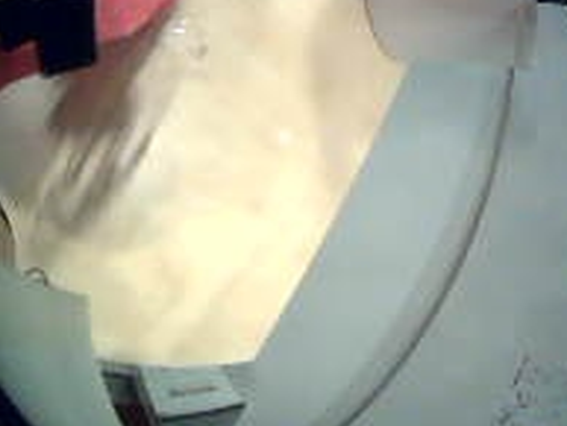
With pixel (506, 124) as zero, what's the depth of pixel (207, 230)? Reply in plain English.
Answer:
-213 mm.
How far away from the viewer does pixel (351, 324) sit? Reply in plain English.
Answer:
I'd estimate 720 mm.
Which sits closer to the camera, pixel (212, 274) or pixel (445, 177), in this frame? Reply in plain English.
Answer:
Pixel (212, 274) is closest.
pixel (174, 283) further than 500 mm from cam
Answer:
Nope.
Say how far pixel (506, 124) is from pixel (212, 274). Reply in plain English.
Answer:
~867 mm
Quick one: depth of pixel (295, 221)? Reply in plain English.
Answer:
Looks like 286 mm.
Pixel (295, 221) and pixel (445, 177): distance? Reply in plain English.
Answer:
Around 586 mm, point to point.
